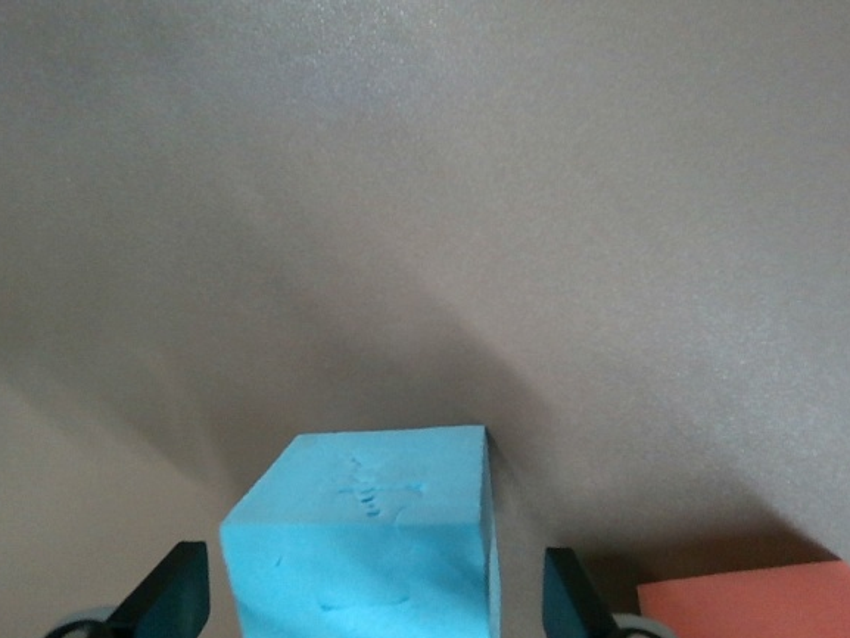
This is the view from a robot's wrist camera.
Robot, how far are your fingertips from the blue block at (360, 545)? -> 1.6 inches
